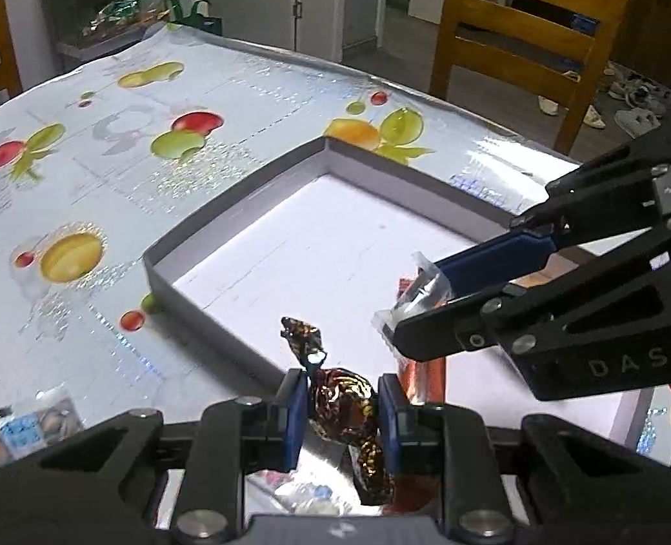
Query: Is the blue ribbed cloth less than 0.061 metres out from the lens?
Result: I can't see the blue ribbed cloth here.
Query: Depth of pixel (234, 178) from the viewer? Answer in a sentence.
Result: The depth is 0.403 metres.
Query: Camera distance of pixel (636, 257)? Tell me briefly.
Result: Roughly 0.110 metres from the viewpoint.
Query: What's the camera depth reading for the brown foil-wrapped candy? Tell me briefly.
Result: 0.149 metres.
